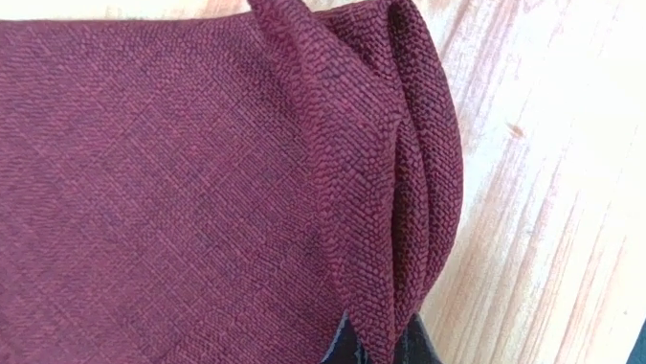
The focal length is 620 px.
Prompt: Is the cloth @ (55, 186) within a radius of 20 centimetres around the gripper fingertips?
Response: Yes

